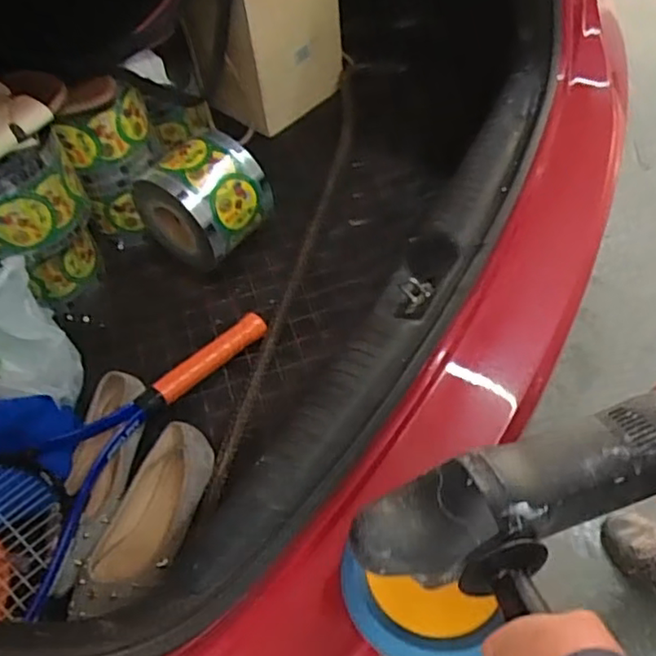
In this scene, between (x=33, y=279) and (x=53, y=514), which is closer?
(x=53, y=514)

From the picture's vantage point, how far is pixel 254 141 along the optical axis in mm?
1123

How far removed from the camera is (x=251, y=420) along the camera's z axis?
80.1cm

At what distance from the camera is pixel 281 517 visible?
0.550m

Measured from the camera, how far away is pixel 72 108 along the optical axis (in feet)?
2.631

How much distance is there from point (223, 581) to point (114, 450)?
295 mm

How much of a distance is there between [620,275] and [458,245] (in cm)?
89.2

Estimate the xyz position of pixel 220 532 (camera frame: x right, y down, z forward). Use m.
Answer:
(-0.093, 0.176, 0.546)

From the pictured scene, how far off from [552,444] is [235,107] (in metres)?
0.904

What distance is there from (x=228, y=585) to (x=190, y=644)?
0.167ft

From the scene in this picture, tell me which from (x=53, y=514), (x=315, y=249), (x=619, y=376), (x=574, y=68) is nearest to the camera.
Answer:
(x=53, y=514)

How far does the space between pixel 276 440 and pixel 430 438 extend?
0.631ft

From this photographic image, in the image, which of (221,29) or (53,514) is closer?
(53,514)

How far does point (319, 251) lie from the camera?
0.963 meters

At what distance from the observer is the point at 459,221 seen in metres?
0.745

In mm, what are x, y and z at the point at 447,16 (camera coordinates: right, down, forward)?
(251, -652, 1341)

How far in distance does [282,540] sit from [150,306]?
492 mm

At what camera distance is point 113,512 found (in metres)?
0.727

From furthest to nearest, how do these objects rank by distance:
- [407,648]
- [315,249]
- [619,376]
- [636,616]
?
[619,376], [636,616], [315,249], [407,648]

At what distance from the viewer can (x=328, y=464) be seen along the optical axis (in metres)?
0.573

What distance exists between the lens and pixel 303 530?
1.837 ft

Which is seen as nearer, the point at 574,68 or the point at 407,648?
the point at 407,648

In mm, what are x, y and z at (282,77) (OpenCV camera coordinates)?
(-80, -441, 1125)
